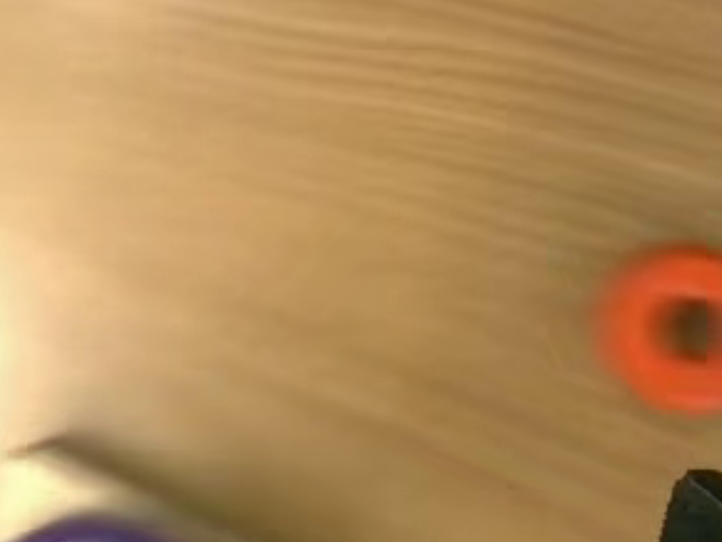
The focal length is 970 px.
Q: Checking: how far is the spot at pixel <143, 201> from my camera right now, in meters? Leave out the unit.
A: 0.272
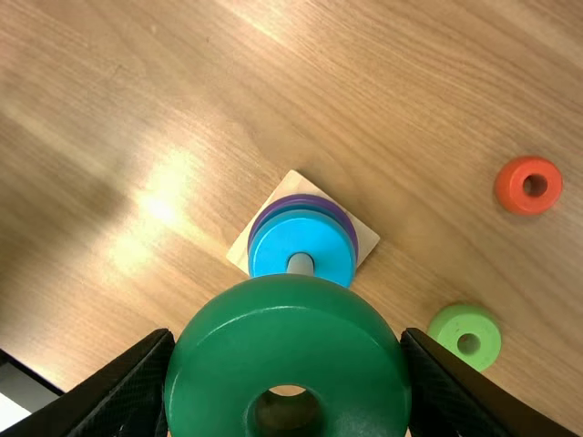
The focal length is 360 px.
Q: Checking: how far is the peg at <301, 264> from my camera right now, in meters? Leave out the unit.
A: 0.189
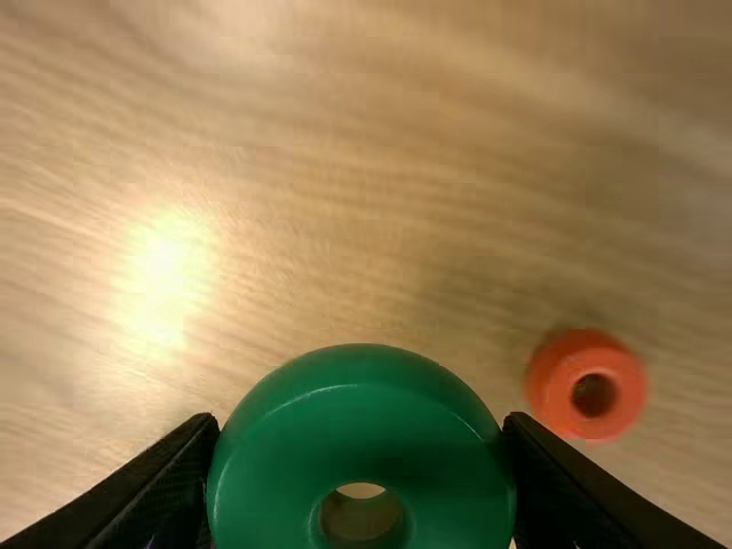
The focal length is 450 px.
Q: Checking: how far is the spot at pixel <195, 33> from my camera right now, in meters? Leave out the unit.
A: 0.164
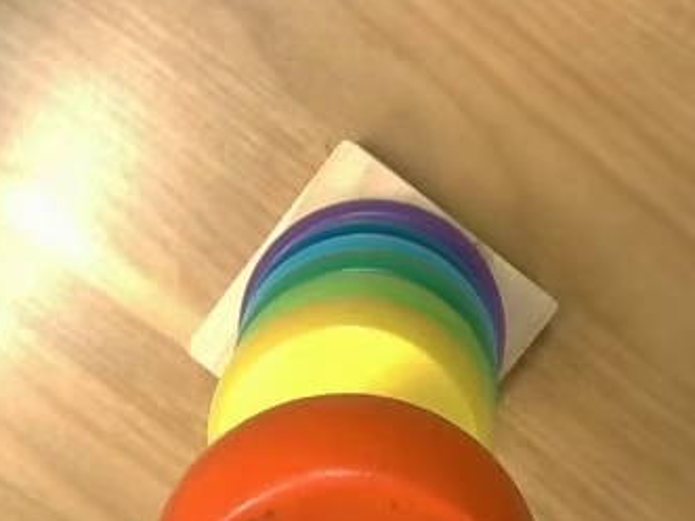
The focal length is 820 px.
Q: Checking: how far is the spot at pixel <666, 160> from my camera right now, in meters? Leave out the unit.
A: 0.265
